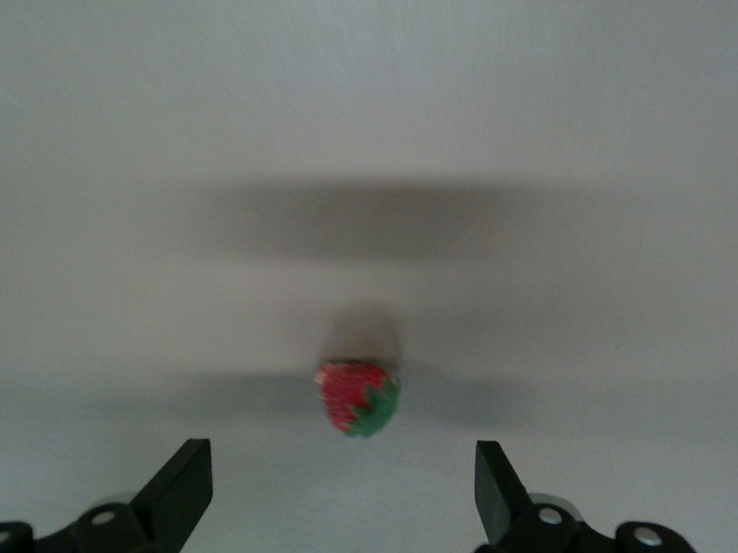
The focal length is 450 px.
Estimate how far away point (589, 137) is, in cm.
15.5
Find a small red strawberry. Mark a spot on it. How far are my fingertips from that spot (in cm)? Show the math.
Where the fingertips would meet: at (344, 450), depth ~ 16.4 cm
Small red strawberry: at (359, 400), depth ~ 17.1 cm
Ahead = object depth - fingertip depth = 17.1 - 16.4 = 0.7 cm
Right of the fingertips ~ 0.5 cm
Down from the fingertips ~ -1.7 cm
Straight-line distance = sqrt(ahead**2 + right**2 + down**2) = sqrt(0.7**2 + 0.5**2 + (-1.7)**2) = 1.9 cm
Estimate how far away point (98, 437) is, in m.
0.211
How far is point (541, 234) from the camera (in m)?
0.169
